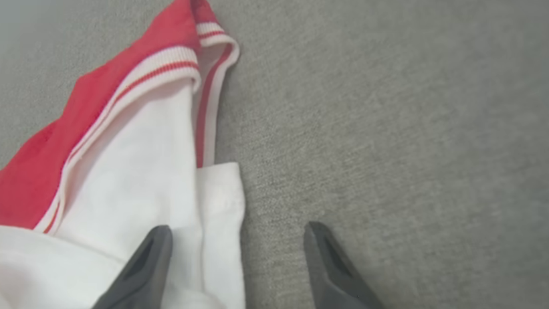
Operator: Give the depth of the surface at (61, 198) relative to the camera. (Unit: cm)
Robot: 13.5 cm.
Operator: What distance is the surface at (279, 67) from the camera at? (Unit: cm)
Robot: 12.6 cm.
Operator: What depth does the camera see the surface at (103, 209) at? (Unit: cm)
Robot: 12.1 cm.
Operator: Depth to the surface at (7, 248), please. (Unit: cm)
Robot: 12.0 cm.
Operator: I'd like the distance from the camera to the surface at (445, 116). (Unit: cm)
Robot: 9.3 cm.
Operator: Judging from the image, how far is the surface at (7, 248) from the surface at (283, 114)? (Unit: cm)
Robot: 12.6 cm.
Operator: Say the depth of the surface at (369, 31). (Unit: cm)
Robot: 11.4 cm.
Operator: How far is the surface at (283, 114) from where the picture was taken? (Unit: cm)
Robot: 11.8 cm.
